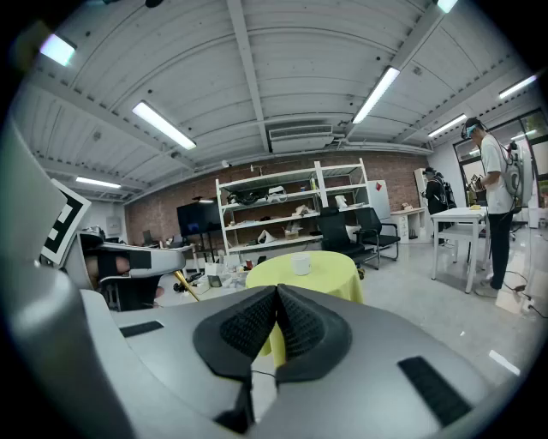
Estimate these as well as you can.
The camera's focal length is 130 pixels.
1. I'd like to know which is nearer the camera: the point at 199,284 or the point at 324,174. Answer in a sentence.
Weighing the point at 199,284 against the point at 324,174 for camera distance, the nearer is the point at 199,284.
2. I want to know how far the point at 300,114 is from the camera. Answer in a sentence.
The camera is separated from the point at 300,114 by 2.21 metres.
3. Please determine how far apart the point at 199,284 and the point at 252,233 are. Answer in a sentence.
The point at 199,284 and the point at 252,233 are 1.67 metres apart.
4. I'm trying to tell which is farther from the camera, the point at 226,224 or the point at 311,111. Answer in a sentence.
Of the point at 226,224 and the point at 311,111, the more remote from the camera is the point at 226,224.
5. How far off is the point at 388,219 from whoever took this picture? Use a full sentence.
The camera's distance to the point at 388,219 comes out to 2.66 metres.
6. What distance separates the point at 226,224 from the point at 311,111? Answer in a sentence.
Taking depth into account, the point at 226,224 and the point at 311,111 are 3.28 metres apart.
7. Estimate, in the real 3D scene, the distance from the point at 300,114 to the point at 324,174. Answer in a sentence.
The segment joining the point at 300,114 and the point at 324,174 has a length of 1.44 metres.
